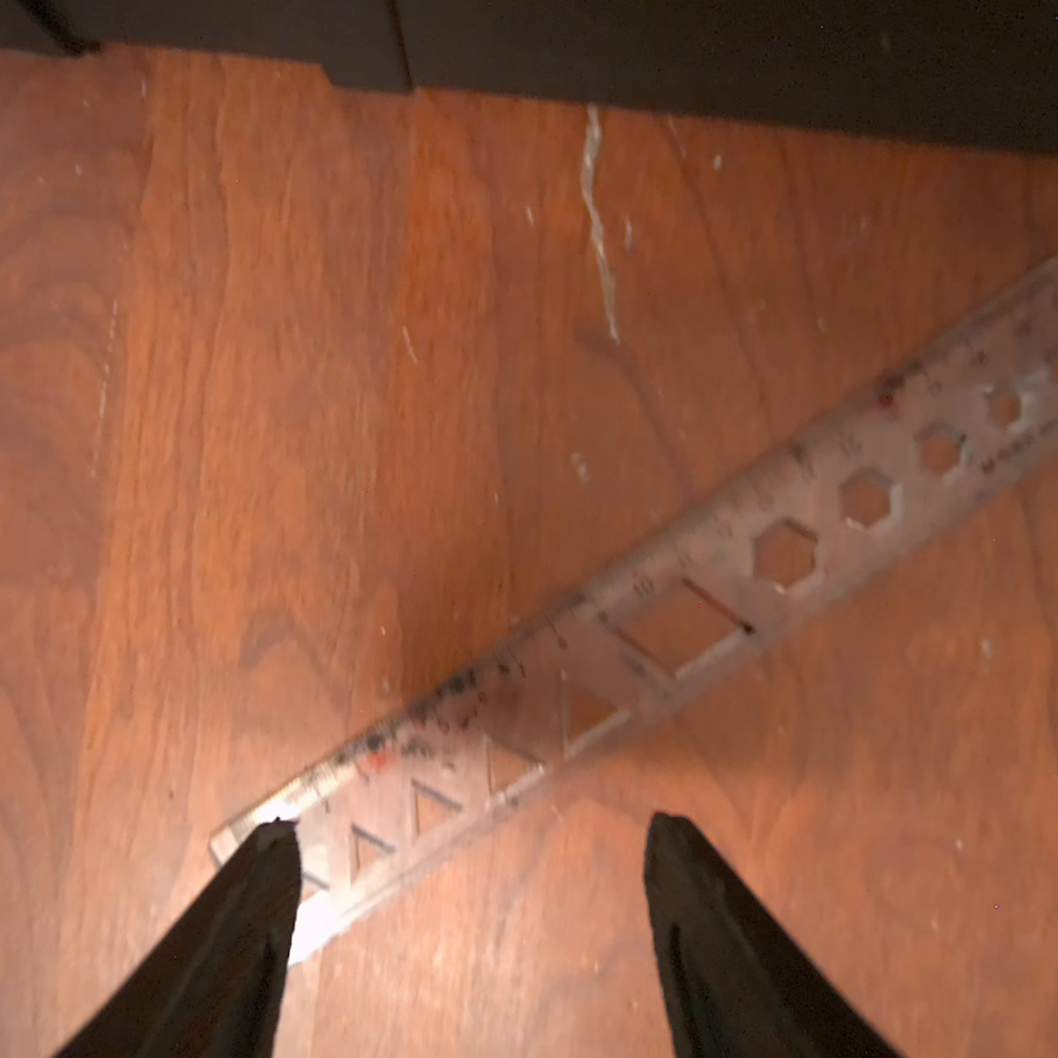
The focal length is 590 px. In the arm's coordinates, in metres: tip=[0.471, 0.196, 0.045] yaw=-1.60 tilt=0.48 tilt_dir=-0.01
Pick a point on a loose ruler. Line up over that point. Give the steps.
Loose ruler: at (530, 681)
Where the gripper would land: (487, 779)
Error right in the picture ≈ 0.009 m
Error up in the picture ≈ 0.019 m
Picture right, in the arm's axes = (cos(yaw), sin(yaw)) = (cos(-1.60), sin(-1.60)) = (-0.029, -1.000)
Picture up, in the arm's axes = (-sin(yaw), cos(yaw)) = (1.000, -0.029)
Move = error right · picture right + error up · picture up = 0.009 · (-0.029, -1.000) + 0.019 · (1.000, -0.029) = (0.019, -0.010) m
Goal = tip + move = (0.471, 0.196) + (0.019, -0.010) = (0.490, 0.186) m
Length of the move = √(0.019² + (-0.010)²) = 0.021 m
Lined up to begin with (within 0.02 m)? 0.021 ≥ 0.02, so no
